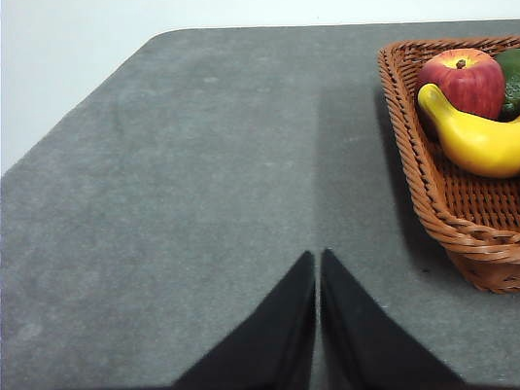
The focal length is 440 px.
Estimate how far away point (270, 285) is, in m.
0.266
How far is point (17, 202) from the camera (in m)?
0.342
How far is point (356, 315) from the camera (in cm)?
8.6
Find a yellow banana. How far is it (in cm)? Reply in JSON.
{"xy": [491, 149], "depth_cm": 29.7}
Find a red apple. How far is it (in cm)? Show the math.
Pixel: (468, 74)
Opposite edges: (421, 69), (505, 89)
Apparent size = √((505 − 421)² + (89 − 69)²) = 86 px
Actual size ≈ 6.5 cm
Distance = focal length × actual size / apparent size = 440 × 6.5 / 86 = 33.3 cm
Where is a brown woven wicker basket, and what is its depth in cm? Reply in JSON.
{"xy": [503, 249], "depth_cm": 20.6}
